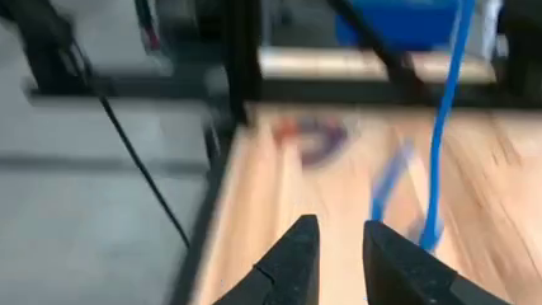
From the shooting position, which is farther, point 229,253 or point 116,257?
point 116,257

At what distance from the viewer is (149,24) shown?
93.97 inches

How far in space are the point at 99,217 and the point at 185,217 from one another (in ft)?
0.98

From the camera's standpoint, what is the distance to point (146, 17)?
2.35 metres

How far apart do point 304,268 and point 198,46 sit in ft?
8.04

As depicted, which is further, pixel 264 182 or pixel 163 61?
pixel 163 61

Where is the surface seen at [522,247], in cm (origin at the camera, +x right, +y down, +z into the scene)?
(20.8, 7.8, 32.0)

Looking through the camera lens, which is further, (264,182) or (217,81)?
(217,81)

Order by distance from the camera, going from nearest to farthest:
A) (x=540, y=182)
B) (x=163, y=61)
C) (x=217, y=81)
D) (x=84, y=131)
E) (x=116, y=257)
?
(x=540, y=182) → (x=217, y=81) → (x=116, y=257) → (x=84, y=131) → (x=163, y=61)

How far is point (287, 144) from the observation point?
1.505ft

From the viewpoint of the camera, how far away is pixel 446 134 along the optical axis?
1.538ft

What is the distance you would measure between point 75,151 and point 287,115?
1541mm

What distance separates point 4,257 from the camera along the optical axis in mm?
1327

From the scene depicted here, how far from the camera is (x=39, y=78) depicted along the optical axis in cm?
52.8

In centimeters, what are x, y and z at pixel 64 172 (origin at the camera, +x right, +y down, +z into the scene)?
(-81.1, 7.9, 168.2)

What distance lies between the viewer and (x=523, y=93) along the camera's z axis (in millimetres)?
491

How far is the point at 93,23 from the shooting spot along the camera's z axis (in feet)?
10.58

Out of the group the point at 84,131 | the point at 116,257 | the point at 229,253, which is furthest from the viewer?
the point at 84,131

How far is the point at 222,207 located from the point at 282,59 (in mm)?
341

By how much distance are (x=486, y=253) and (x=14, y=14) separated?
1.734 ft

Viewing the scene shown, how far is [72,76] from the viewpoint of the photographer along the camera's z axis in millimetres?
540

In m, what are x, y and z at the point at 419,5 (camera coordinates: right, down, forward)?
(0.631, -0.621, 1.710)

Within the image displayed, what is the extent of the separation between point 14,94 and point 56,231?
1209 mm
